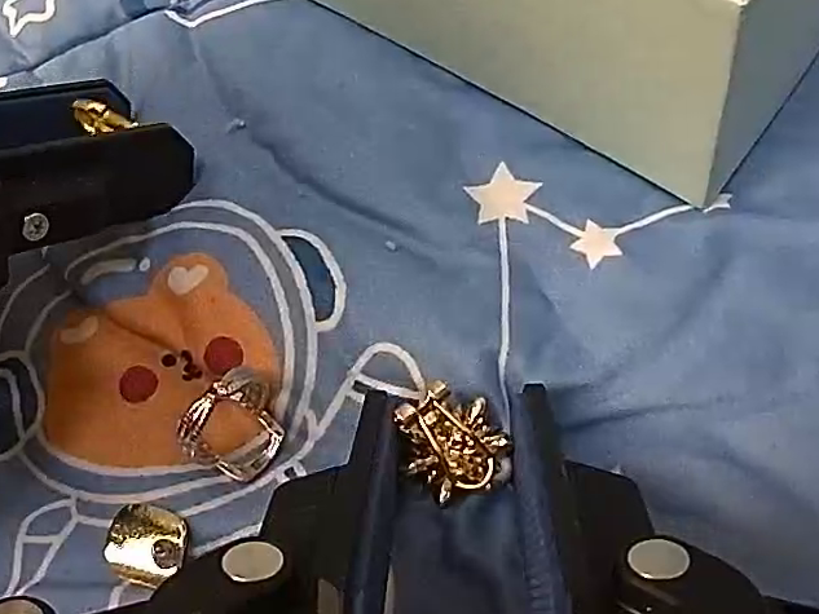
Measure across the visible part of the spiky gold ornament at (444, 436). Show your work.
Actual size ≈ 1.7 cm
Edge pixels: (420, 398), (479, 490)
Apparent size = √((479 - 420)² + (490 - 398)²) = 109 px
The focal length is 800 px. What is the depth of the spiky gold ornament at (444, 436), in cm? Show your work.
Depth = focal length · actual size / apparent size = 800 · 1.7 / 109 = 12.5 cm
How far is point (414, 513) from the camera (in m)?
0.11
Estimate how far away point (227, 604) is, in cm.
6.9
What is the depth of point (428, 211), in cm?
14.4
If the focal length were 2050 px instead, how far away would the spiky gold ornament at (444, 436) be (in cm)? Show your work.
Depth = focal length · actual size / apparent size = 2050 · 1.7 / 109 = 32.0 cm
